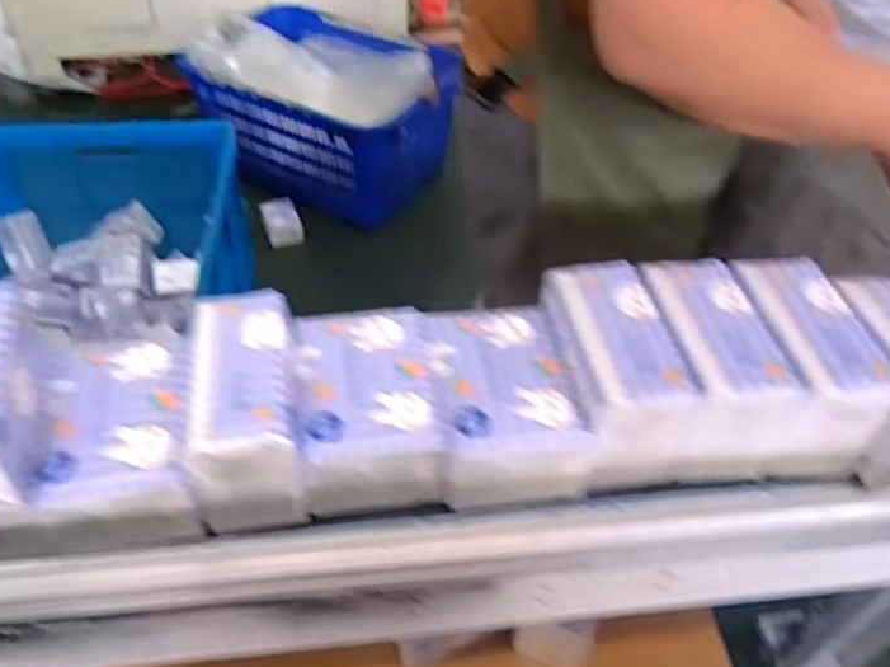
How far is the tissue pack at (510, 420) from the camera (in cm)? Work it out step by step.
Edges: (510, 308), (510, 505)
Real span ≈ 12.9 cm
Apparent span = 505 − 308 = 197 px
Focal length ≈ 720 px
Distance = focal length × real span ÷ apparent span = 720 × 12.9 ÷ 197 = 47.1 cm
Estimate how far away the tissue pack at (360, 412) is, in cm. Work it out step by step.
Edges: (370, 311), (370, 512)
Real span ≈ 13.1 cm
Apparent span = 512 − 311 = 201 px
Distance = focal length × real span ÷ apparent span = 720 × 13.1 ÷ 201 = 46.9 cm
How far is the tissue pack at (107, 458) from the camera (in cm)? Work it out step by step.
Edges: (116, 341), (116, 548)
Real span ≈ 12.9 cm
Apparent span = 548 − 341 = 207 px
Distance = focal length × real span ÷ apparent span = 720 × 12.9 ÷ 207 = 44.9 cm
